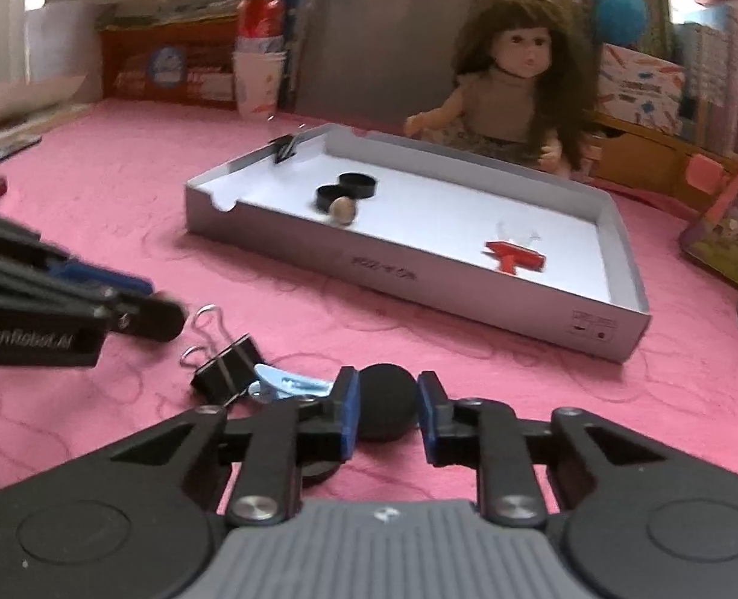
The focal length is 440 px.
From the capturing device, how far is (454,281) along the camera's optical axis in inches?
9.30

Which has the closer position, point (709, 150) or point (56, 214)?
point (56, 214)

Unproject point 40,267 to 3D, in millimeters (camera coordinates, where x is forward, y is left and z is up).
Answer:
(158, 144, 11)

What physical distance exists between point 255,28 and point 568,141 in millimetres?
421

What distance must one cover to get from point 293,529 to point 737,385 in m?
0.292

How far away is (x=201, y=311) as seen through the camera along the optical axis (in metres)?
0.229

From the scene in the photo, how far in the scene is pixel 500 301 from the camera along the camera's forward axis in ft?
0.762

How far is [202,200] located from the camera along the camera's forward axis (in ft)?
0.902

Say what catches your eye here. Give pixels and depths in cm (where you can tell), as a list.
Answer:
- round black plastic cap [389, 399]: 15.9 cm
- light blue plastic clip [288, 386]
- black metal binder clip [227, 366]: 18.3 cm

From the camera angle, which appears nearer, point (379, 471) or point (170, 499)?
point (170, 499)

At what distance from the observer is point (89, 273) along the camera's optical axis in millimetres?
167

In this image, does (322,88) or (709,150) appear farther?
(322,88)

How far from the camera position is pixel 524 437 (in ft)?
0.293

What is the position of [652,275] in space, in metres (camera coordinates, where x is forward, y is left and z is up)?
(0.325, -0.237, 0.017)

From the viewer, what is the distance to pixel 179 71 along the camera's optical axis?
2.100 feet

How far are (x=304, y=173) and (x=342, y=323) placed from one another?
0.215m

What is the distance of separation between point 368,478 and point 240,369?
2.76 inches

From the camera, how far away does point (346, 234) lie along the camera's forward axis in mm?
246
